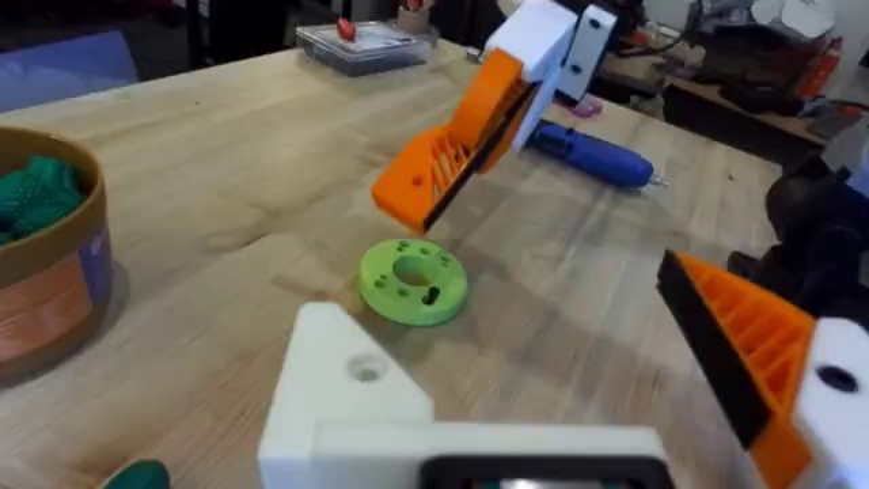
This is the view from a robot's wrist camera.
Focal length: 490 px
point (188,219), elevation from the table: 0.0 inches
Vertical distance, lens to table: 10.8 inches
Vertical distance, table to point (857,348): 8.7 inches
